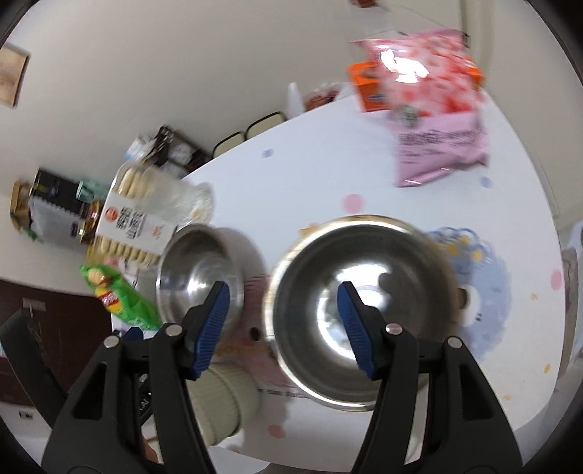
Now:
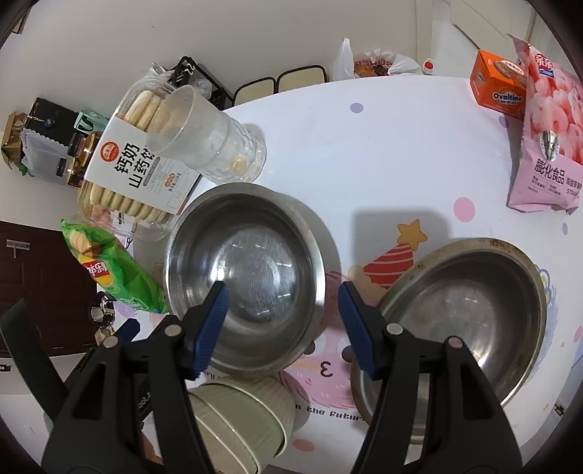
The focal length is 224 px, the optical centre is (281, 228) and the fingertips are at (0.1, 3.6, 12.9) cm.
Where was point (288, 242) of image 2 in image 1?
[228, 261]
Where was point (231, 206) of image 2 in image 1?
[194, 241]
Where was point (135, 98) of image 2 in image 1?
[124, 175]
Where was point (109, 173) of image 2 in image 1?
[112, 230]
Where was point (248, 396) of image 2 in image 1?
[214, 381]
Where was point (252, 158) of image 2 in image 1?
[203, 207]
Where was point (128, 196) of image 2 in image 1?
[128, 245]
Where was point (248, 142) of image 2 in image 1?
[200, 196]
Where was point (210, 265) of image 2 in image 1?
[187, 286]
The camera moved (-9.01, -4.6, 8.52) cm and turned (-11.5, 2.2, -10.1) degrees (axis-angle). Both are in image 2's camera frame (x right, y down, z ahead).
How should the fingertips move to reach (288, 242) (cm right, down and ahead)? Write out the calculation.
Same point in image 1: (228, 261)
Lens distortion: small
Corrected for the turn = (228, 261) rotated by (11.5, -2.2, 10.1) degrees = (218, 206)
Shift in x = 218 - 288 = -70 px
Pixels from centre = 218 - 281 = -63 px
Depth = (focal length × move right - pixels from centre × move ahead) / shift = (224 × (-9.01) - (-63) × 8.52) / (-70) = (-2018.24 - (-536.76)) / (-70) = -1481.48 / (-70) = 21.2 cm
Right of the camera = (x - centre x) × depth / focal length = (288 - 281) × 21.2 / 224 = 0.7 cm
Down from the camera = (y - centre y) × depth / focal length = (242 - 228) × 21.2 / 224 = 1.3 cm
From the fingertips = (right, down, depth) - fingertips = (0.7, 1.3, 21.2) - (0.1, 3.6, 12.9) = (0.6, -2.3, 8.3) cm
Would the fingertips close on that exact spot? no
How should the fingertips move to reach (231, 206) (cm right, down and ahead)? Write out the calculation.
Same point in image 1: (194, 241)
Lens distortion: too large to triangulate
Depth by eye ≈ 21.7 cm
Right of the camera ≈ -5.0 cm
Down from the camera ≈ -2.2 cm
From the fingertips = (right, down, depth) - fingertips = (-5.0, -2.2, 21.7) - (0.1, 3.6, 12.9) = (-5.1, -5.8, 8.8) cm
Would the fingertips close on that exact spot? no
